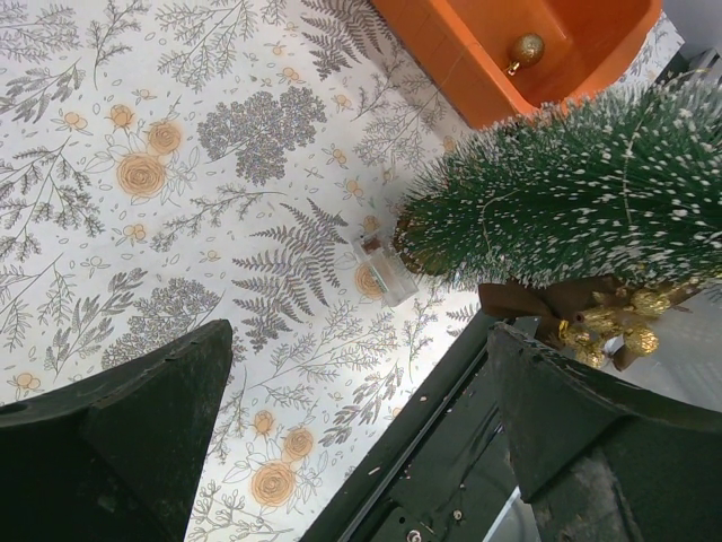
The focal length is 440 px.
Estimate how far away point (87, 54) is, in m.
0.386
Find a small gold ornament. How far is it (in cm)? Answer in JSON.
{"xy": [527, 50], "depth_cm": 51.3}
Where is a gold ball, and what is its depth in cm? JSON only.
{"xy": [650, 304], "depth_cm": 19.2}
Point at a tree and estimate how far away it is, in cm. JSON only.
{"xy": [602, 185], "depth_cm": 16.6}
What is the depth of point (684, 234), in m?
0.152
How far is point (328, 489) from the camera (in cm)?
41.7
